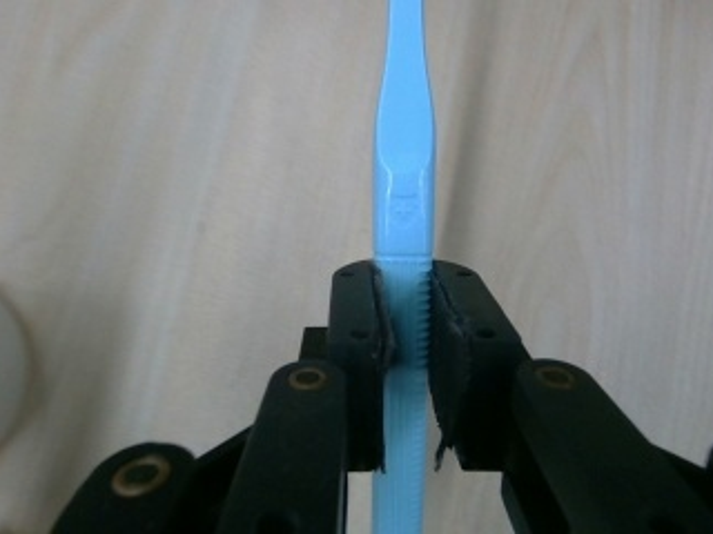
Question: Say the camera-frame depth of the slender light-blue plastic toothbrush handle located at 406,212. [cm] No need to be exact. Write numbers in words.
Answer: nine centimetres

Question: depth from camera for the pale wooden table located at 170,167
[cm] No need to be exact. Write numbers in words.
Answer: eighteen centimetres

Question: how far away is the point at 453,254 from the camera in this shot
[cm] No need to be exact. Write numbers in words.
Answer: seventeen centimetres

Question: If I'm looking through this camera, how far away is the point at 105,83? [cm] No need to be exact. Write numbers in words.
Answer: nineteen centimetres

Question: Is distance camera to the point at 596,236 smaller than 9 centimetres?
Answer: no

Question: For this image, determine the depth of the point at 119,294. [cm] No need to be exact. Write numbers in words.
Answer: seventeen centimetres

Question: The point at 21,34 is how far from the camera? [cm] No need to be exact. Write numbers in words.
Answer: nineteen centimetres

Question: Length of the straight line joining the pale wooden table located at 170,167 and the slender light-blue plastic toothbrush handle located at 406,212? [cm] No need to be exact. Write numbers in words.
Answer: twelve centimetres

